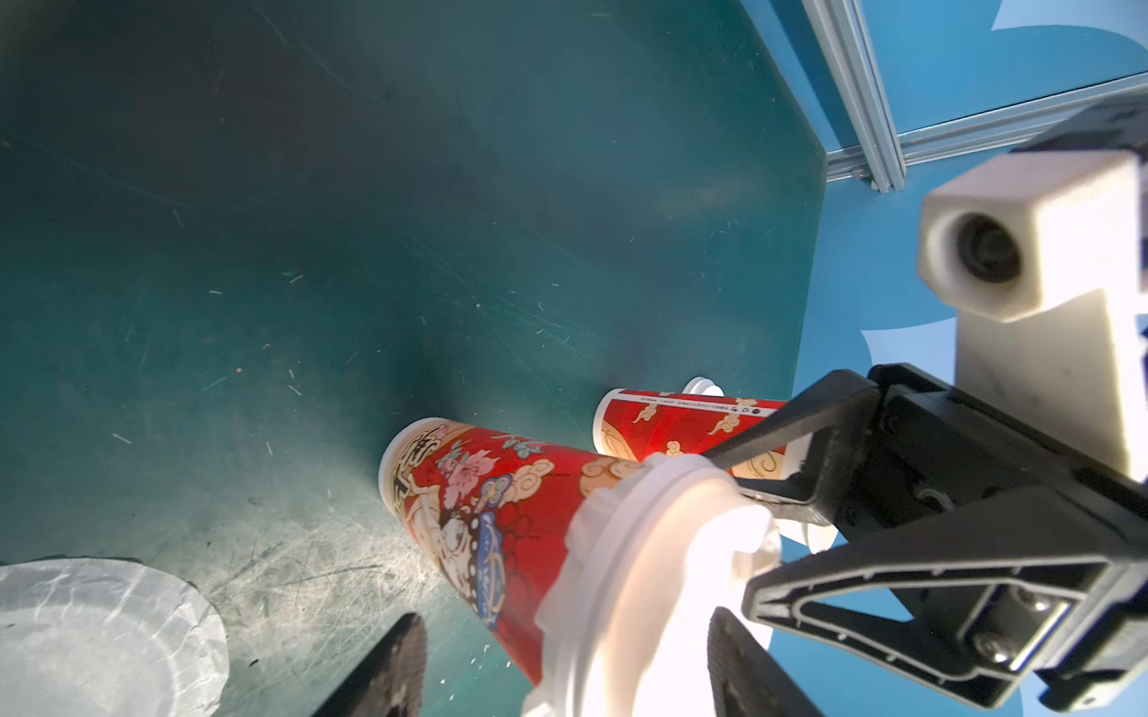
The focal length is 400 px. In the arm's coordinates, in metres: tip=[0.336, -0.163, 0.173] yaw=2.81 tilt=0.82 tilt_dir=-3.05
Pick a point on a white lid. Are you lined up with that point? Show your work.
White lid: pixel (652, 558)
Spot straight below the gripper: (567, 614)
Offset right in the picture ~ 0.019 m
Offset up in the picture ~ 0.010 m
Picture right, in the arm's axes = (cos(yaw), sin(yaw)) = (cos(2.81), sin(2.81)) = (-0.946, 0.326)
Picture up, in the arm's axes = (-sin(yaw), cos(yaw)) = (-0.326, -0.946)
Move = offset right * picture right + offset up * picture up = 0.019 * (-0.946, 0.326) + 0.010 * (-0.326, -0.946) = (-0.021, -0.003) m
Goal = tip + move = (0.336, -0.163) + (-0.021, -0.003) = (0.315, -0.166) m
Distance to move = sqrt((-0.021)**2 + (-0.003)**2) = 0.021 m
Lined up (within 0.02 m)? 0.021 >= 0.02, so no
